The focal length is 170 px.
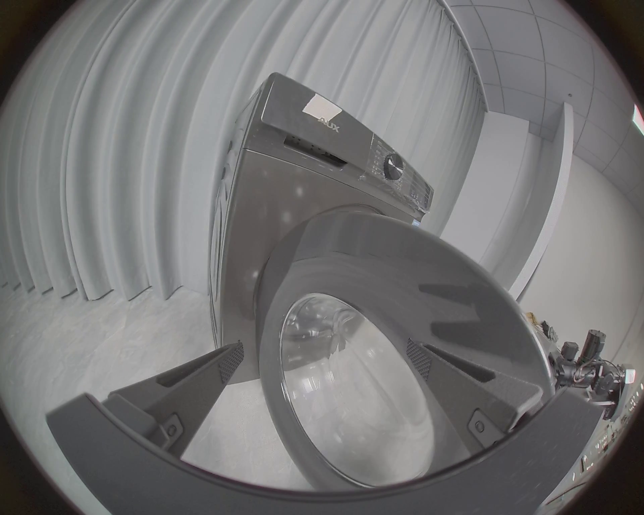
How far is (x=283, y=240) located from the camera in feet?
0.99

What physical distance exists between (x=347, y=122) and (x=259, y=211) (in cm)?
21.1

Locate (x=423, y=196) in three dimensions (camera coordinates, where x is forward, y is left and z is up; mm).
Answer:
(475, -316, 188)

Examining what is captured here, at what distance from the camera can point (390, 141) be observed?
94.7cm

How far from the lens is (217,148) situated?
1.690 ft

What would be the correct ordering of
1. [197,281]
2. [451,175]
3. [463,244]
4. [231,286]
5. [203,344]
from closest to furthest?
[231,286]
[203,344]
[197,281]
[451,175]
[463,244]

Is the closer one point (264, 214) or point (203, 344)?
point (264, 214)

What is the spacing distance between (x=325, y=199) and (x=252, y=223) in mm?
137

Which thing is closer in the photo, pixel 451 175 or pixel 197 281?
pixel 197 281

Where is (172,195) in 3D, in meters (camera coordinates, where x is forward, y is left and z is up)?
(0.534, 0.587, 0.244)

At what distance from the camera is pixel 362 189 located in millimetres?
339

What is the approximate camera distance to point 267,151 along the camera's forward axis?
0.22 meters

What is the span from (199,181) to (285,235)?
543mm

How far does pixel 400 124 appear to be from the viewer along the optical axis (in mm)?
906

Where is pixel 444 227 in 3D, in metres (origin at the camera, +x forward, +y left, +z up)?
(2.204, -1.812, 0.438)

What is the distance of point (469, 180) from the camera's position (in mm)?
1852

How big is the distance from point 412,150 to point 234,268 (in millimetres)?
1423

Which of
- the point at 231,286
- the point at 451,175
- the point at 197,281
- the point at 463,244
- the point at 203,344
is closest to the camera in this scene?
the point at 231,286

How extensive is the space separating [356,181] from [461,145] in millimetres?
2223

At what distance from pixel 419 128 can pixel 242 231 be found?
145.3 centimetres

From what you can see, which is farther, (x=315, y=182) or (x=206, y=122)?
(x=206, y=122)

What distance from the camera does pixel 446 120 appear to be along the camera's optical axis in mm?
1106

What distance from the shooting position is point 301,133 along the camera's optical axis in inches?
8.55
